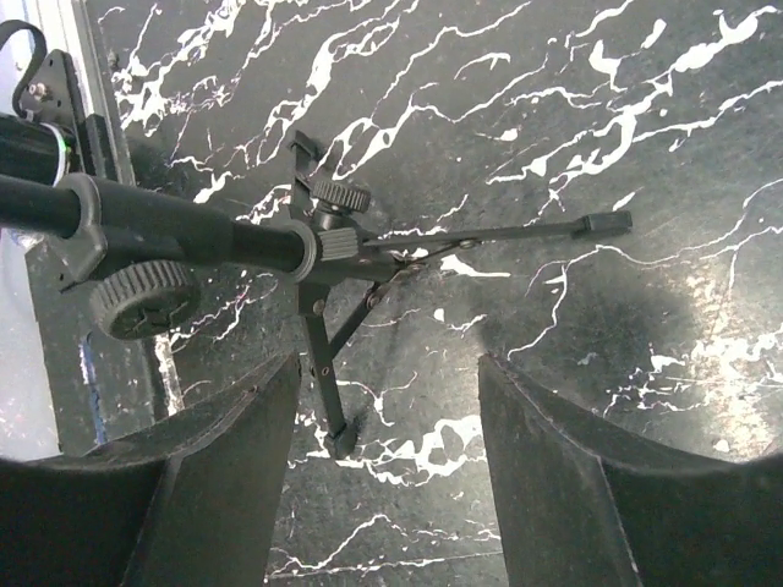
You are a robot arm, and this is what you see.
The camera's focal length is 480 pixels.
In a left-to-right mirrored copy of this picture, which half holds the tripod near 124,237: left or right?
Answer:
Right
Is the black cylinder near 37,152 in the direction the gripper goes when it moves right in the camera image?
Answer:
No
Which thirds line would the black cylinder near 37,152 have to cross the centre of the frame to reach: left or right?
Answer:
Right
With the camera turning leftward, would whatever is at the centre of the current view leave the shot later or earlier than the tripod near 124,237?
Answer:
Earlier
